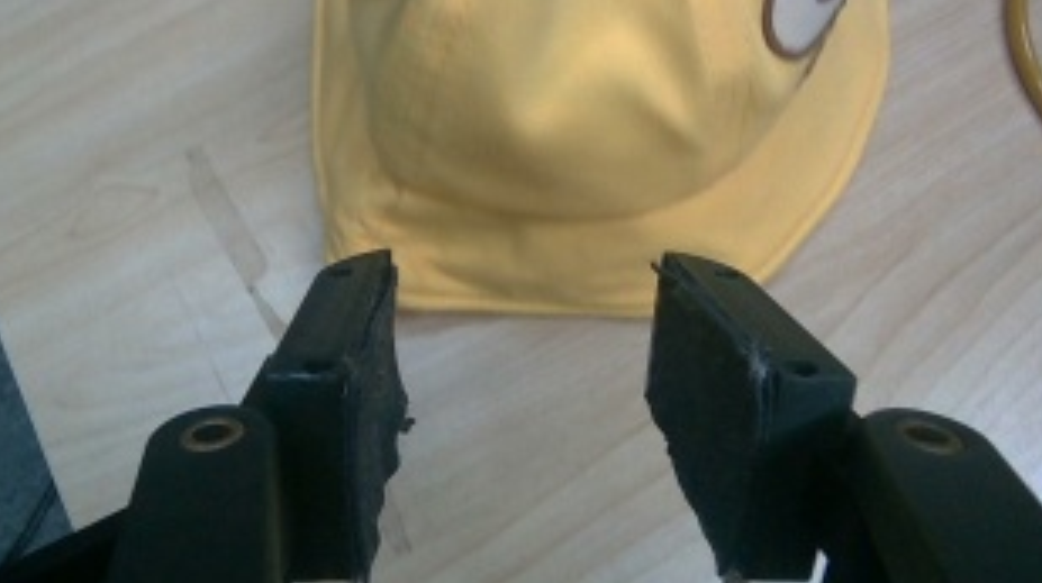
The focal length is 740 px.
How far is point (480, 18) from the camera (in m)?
0.15
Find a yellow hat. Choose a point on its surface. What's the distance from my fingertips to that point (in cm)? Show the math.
Where the fingertips would meet: at (520, 339), depth ≈ 11.4 cm
Yellow hat: at (605, 45), depth ≈ 16.3 cm
Forward = object depth − fingertip depth = 16.3 − 11.4 = 4.9 cm
Right of the fingertips ≈ 2.3 cm
Down from the fingertips ≈ -6.2 cm
Total distance = √(forward² + right² + down²) = √(4.9² + 2.3² + (-6.2)²) = 8.2 cm
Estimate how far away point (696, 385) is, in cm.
9.0
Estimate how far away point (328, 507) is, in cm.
7.9
